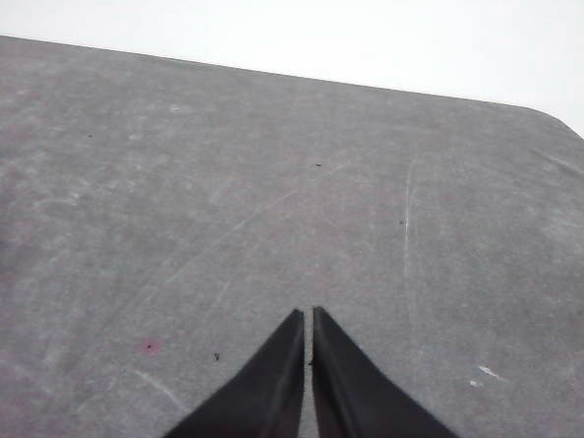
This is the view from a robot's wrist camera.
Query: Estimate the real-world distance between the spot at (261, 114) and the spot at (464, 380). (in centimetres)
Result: Approximately 39.4 centimetres
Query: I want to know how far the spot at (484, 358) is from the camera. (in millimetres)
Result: Approximately 268 millimetres
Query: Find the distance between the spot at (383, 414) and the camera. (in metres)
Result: Approximately 0.073 metres
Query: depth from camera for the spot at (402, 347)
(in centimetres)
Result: Approximately 26.8 centimetres
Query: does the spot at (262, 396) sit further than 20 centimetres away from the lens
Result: No
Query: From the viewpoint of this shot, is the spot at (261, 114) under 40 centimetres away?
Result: No
